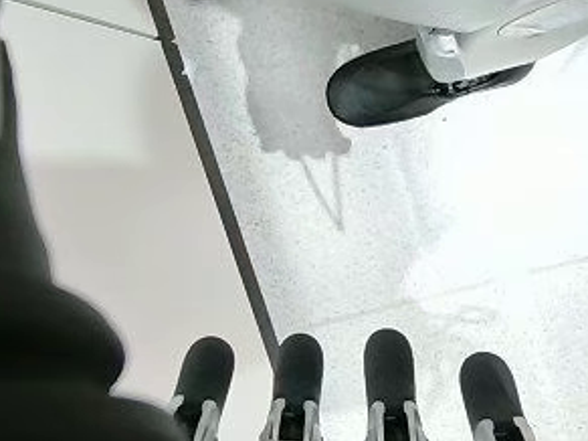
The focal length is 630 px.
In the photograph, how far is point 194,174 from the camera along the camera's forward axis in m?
0.482

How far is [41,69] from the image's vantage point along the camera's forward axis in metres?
0.347

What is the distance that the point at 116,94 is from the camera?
1.350 ft

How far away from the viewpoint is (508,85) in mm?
514

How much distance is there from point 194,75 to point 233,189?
0.104 meters

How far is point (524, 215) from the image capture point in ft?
1.741

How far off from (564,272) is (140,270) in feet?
1.161

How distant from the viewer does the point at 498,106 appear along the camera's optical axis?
51.9 cm

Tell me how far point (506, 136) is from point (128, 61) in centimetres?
30.2

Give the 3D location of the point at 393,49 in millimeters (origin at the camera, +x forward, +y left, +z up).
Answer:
(508, -79, 137)

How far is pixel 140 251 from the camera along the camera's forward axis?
0.392 m

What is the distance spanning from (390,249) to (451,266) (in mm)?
55

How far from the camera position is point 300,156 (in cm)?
55.9

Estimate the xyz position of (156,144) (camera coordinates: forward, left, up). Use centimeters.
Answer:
(44.1, 9.4, 5.2)

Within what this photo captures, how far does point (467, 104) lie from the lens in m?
0.523

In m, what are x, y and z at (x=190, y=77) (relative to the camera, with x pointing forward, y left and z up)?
(0.565, 0.090, 0.125)

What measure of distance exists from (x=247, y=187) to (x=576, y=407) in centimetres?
35.1

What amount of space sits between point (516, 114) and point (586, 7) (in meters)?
0.265
